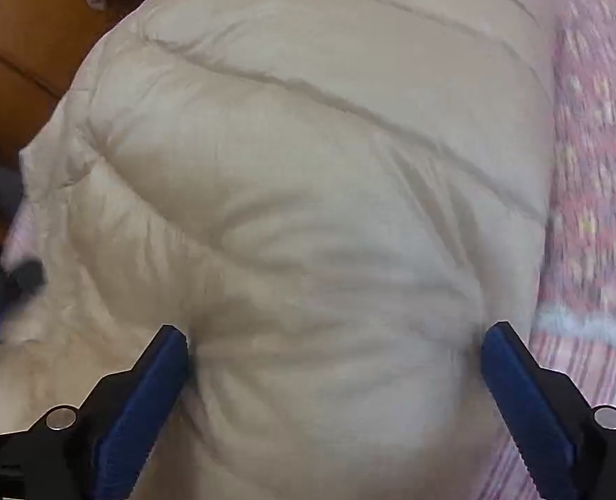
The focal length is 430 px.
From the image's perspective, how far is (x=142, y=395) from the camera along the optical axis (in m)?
0.087

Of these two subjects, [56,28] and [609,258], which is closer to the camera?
[609,258]

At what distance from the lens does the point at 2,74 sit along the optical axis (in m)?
1.331

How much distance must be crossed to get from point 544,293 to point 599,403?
0.043 meters

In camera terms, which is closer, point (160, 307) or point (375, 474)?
point (375, 474)

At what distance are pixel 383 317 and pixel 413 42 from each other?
0.287 ft

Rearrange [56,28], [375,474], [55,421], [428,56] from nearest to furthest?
[55,421] < [375,474] < [428,56] < [56,28]

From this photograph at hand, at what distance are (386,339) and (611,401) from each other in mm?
72

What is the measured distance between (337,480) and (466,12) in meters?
0.154

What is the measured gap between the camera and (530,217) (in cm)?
11.5

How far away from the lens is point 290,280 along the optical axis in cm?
10.6

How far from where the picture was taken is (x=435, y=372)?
103mm

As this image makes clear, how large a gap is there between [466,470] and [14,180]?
4.668 feet

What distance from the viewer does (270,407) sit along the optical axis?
10.0 cm

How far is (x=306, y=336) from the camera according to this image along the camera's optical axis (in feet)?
0.336

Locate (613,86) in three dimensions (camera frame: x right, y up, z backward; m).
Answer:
(0.119, 0.062, -0.127)

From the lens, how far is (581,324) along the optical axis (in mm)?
113

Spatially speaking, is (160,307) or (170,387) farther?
(160,307)

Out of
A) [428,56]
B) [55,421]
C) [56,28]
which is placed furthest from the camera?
[56,28]

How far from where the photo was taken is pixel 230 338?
4.33 inches

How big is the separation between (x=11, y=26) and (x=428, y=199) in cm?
190.1

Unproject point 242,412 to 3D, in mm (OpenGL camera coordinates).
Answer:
(-17, -41, -103)

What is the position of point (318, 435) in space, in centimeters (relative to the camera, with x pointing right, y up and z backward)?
(0.2, -4.5, -9.6)
